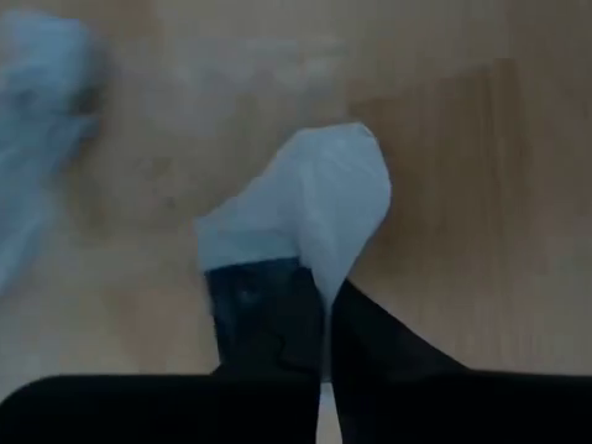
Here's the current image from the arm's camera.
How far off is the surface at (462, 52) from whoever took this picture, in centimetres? Measured from the camera, the surface at (462, 52) is 10.6 centimetres away.
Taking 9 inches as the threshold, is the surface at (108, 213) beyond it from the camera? nope
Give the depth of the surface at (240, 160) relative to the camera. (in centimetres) The surface at (240, 160) lies at roughly 11.4 centimetres from the camera.
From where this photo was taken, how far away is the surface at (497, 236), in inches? Seen from the camera, the surface at (497, 236) lies at a depth of 4.6 inches.
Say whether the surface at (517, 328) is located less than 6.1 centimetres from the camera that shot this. nope
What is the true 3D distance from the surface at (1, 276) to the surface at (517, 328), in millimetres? The actual distance between the surface at (1, 276) and the surface at (517, 328) is close to 163 millimetres.
